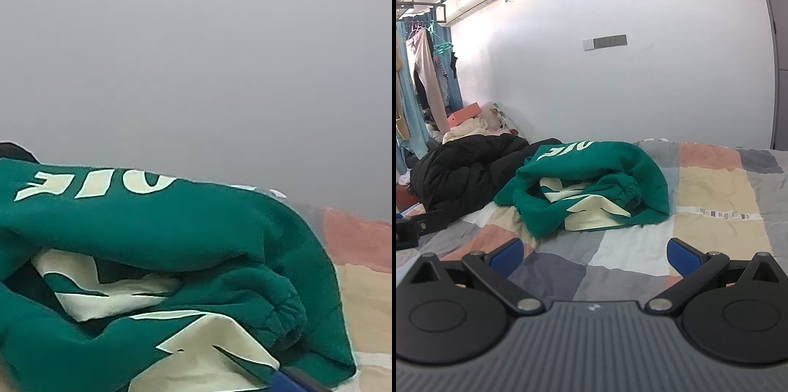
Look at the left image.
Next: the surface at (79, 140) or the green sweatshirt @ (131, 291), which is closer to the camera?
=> the green sweatshirt @ (131, 291)
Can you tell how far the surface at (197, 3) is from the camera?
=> 5.9 feet
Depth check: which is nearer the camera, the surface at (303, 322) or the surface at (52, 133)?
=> the surface at (303, 322)
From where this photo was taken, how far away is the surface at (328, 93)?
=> 6.4 feet
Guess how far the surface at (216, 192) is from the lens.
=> 2.0 feet
